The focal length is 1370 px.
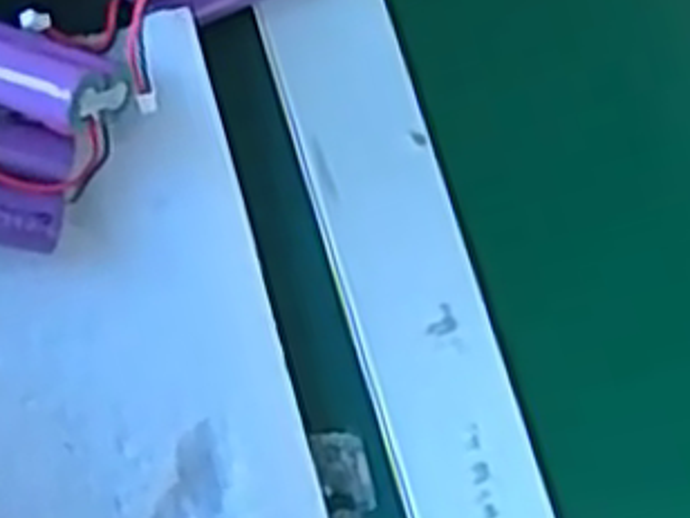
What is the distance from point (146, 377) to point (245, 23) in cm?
11.9

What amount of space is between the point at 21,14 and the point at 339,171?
10.8 cm

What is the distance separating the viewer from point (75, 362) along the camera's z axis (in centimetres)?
37.7

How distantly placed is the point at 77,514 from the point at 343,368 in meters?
0.091

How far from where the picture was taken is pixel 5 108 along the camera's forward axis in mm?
365

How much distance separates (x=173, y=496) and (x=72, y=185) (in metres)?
0.091

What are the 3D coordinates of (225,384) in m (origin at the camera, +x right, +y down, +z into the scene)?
(-0.034, 0.036, 0.389)

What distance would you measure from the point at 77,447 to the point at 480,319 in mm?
127

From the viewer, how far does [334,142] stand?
42.8cm

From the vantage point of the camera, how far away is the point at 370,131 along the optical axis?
43.1 centimetres

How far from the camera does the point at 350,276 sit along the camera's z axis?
1.372 ft

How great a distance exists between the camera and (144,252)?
39.0 cm

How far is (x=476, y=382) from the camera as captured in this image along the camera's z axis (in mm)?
414

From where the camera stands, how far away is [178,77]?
1.309 feet

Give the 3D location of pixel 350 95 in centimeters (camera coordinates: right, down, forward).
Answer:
(0.1, -5.1, 43.3)

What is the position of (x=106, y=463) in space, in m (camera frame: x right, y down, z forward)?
(-0.065, 0.056, 0.373)

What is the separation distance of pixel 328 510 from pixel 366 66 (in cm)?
13.8

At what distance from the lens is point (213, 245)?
0.397m
